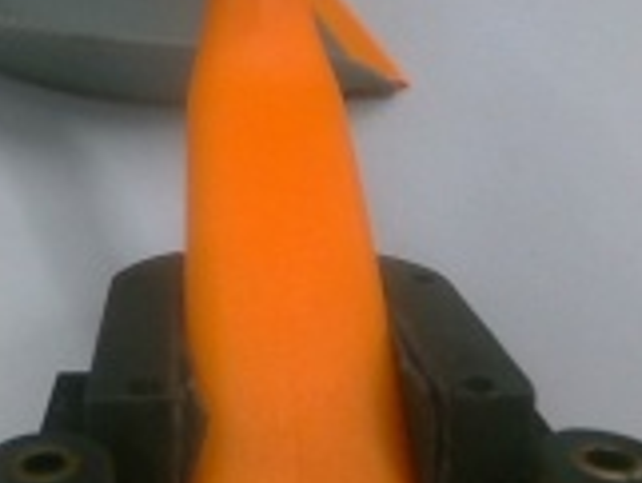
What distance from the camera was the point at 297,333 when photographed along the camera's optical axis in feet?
0.276

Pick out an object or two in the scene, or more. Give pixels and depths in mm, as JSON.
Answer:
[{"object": "brush", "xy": [277, 201], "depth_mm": 90}]

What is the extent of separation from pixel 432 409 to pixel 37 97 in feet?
0.598

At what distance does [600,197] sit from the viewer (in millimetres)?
236

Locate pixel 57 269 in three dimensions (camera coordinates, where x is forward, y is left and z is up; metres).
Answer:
(0.189, 0.059, -0.006)

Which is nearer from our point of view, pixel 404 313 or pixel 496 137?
pixel 404 313

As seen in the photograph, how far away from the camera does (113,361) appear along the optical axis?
0.260 ft

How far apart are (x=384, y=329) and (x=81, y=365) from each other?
102 millimetres

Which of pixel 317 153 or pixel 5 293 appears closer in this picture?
pixel 317 153

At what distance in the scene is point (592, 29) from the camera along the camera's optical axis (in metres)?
0.292

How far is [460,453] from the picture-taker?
7.7 centimetres

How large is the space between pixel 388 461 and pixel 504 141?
17.9cm

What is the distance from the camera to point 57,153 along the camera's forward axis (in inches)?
8.44

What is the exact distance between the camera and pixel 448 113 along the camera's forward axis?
25.1 centimetres

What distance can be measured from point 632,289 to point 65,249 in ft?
0.433

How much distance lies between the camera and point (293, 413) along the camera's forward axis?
0.079 meters

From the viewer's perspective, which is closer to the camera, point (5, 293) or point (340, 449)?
point (340, 449)

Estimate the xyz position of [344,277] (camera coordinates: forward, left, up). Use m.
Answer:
(0.089, -0.002, -0.004)
